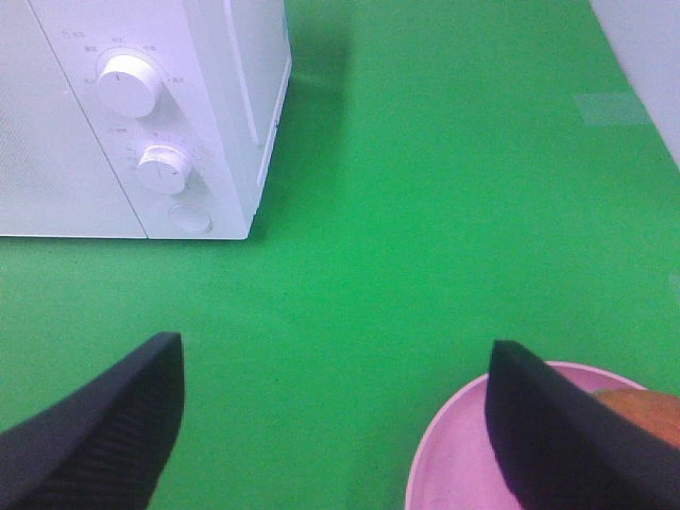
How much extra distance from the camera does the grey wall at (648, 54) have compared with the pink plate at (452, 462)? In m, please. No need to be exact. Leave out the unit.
0.22
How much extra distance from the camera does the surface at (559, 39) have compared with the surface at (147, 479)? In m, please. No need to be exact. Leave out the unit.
0.57
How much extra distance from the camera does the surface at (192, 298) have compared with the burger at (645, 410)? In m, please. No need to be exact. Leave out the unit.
0.18
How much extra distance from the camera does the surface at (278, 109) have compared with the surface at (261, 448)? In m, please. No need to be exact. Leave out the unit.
0.19
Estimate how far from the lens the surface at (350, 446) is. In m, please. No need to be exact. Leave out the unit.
0.37
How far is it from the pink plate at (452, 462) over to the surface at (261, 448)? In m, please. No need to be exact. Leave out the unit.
0.13
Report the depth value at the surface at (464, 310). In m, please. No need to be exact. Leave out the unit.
0.44
